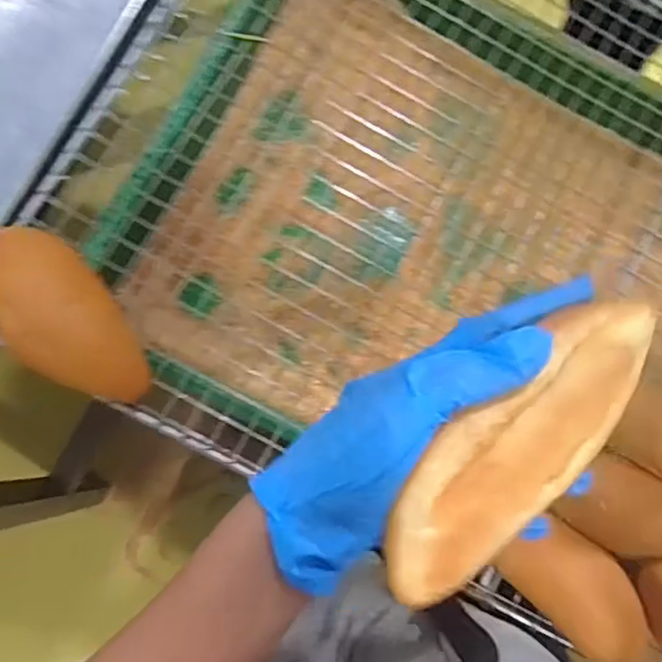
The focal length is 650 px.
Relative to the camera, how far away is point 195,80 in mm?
546

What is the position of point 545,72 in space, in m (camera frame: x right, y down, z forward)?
(0.186, -0.221, 0.556)

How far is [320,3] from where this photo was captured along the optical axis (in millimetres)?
653

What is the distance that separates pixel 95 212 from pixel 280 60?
0.792 feet

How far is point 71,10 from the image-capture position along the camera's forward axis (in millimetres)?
764

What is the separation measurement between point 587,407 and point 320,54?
1.642ft

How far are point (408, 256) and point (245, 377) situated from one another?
0.183 meters

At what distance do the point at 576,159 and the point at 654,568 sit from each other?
0.368 metres

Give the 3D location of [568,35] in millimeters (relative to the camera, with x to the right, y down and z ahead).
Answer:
(211, -258, 569)

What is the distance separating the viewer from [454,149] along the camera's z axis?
1.983ft

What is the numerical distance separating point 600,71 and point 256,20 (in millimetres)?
299

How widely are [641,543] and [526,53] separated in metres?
0.420

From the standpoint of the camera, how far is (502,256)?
1.816 feet

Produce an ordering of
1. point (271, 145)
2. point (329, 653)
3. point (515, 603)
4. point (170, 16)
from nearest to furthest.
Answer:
1. point (329, 653)
2. point (515, 603)
3. point (170, 16)
4. point (271, 145)

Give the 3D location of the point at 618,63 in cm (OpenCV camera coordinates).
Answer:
(25.4, -23.5, 56.4)

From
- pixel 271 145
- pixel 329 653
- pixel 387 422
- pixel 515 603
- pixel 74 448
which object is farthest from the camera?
pixel 74 448

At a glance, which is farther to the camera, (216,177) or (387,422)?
(216,177)

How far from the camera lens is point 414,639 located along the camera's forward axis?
365 millimetres

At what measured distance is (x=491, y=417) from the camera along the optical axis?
243mm

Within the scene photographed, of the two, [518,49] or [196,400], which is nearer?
[196,400]

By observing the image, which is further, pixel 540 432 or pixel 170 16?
pixel 170 16

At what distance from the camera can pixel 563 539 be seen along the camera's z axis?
17.07 inches

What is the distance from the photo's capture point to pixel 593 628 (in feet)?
1.428
